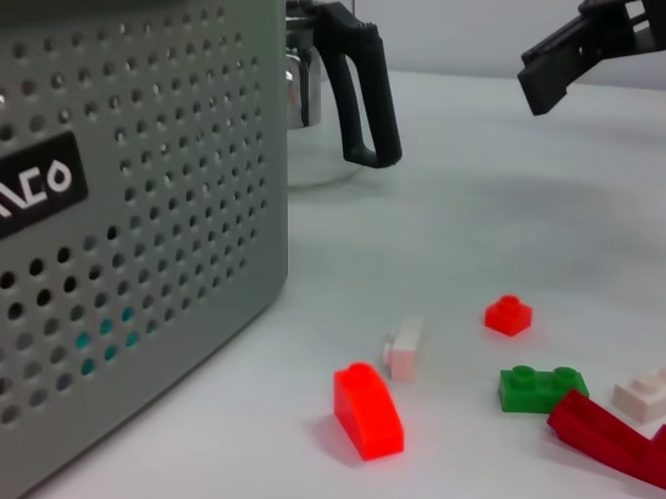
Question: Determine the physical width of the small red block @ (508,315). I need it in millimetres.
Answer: About 19 mm

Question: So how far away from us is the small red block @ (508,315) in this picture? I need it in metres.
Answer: About 0.343 m

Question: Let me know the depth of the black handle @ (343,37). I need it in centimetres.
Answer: About 47.2 cm

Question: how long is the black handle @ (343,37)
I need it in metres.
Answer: About 0.108 m

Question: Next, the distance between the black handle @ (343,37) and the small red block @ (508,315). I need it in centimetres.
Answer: About 22.5 cm

